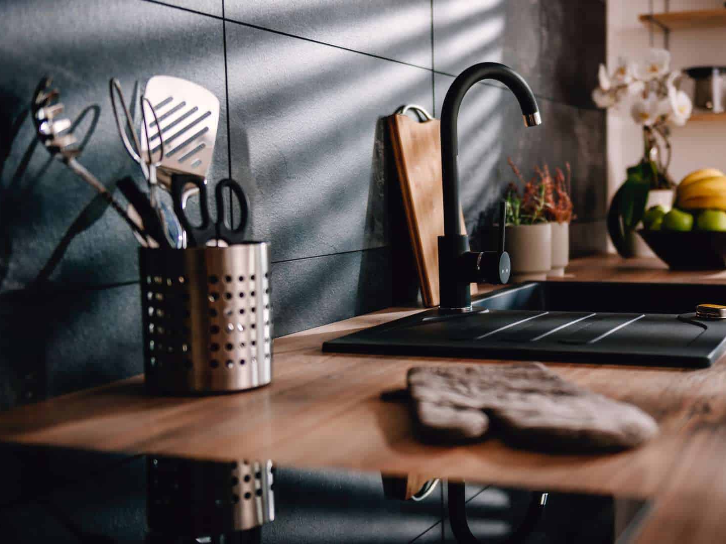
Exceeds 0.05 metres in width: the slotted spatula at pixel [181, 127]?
yes
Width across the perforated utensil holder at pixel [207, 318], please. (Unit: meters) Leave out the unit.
0.15
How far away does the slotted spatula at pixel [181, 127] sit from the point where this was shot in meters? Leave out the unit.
1.71
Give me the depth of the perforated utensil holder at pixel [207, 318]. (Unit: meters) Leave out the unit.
1.54
